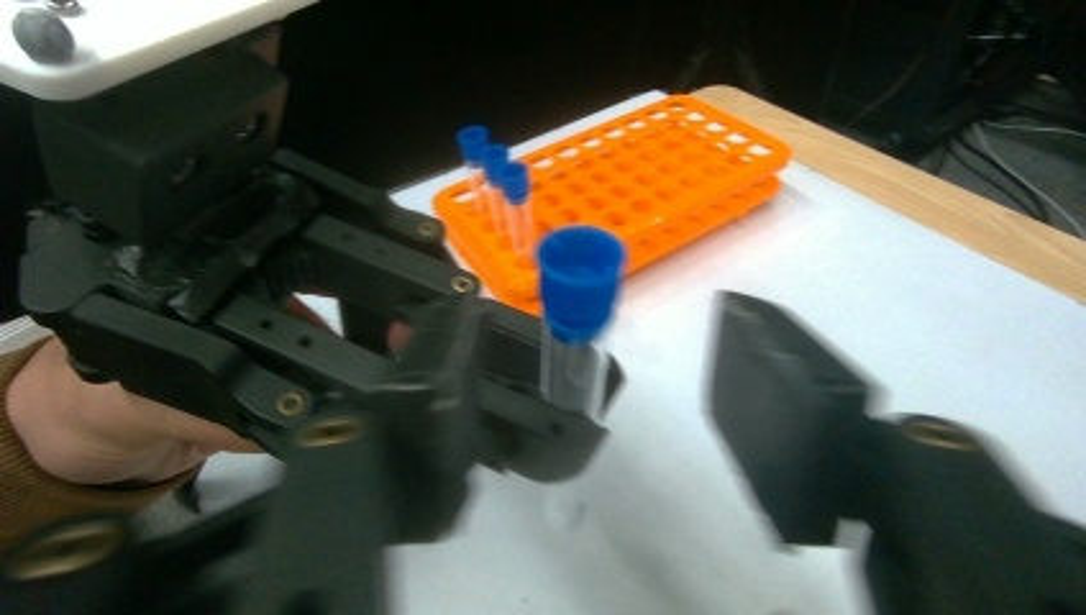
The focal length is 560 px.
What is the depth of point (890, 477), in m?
0.063
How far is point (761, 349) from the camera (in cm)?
8.2
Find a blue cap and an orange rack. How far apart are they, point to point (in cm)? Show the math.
Blue cap: at (582, 252), depth: about 10.2 cm
Orange rack: at (662, 172), depth: about 40.3 cm
Offset in the image plane: about 11.9 cm
Depth offset = 40.3 - 10.2 = 30.1 cm
Distance = sqrt(offset in the image plane^2 + depth offset^2) = sqrt(11.9^2 + 30.1^2) = 32.4 cm
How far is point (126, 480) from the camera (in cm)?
18.2
